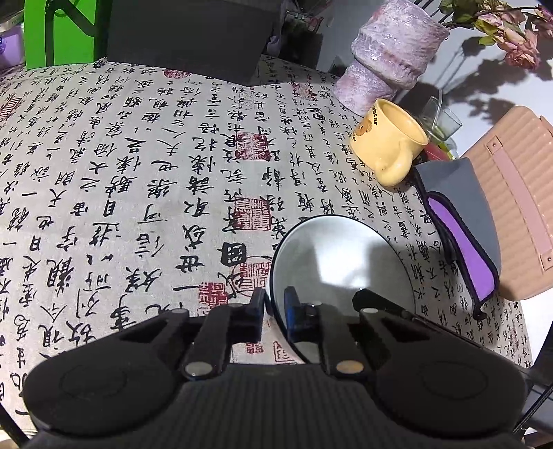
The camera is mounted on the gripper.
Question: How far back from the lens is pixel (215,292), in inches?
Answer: It's 7.5 inches away.

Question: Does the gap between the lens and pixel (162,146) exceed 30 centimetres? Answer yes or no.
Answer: No.

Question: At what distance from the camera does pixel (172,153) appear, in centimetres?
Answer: Depth: 24.3 centimetres.

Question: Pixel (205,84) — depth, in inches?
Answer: Estimated at 12.7 inches.

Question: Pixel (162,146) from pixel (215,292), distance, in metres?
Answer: Estimated: 0.163 metres.

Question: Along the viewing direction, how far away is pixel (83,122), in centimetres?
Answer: 22.3 centimetres or so.

